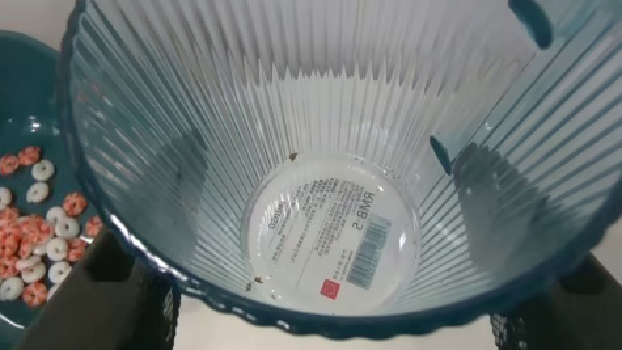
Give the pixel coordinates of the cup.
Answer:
(360, 77)

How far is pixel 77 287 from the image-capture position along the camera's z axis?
75mm

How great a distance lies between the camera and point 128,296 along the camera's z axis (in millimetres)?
75

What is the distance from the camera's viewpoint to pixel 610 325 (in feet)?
0.243

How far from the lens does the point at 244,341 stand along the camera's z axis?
307mm

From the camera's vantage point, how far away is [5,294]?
29.3 centimetres

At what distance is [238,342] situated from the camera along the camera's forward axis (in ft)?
1.006

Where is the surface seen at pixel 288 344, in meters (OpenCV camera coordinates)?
(-0.017, 0.123, 0.310)

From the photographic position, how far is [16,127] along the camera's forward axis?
33.6 centimetres

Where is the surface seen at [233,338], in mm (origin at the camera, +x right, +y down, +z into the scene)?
(-57, 119, 307)

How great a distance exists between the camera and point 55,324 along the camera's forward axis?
69mm

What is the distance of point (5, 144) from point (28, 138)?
0.056 ft

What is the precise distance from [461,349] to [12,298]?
330 millimetres
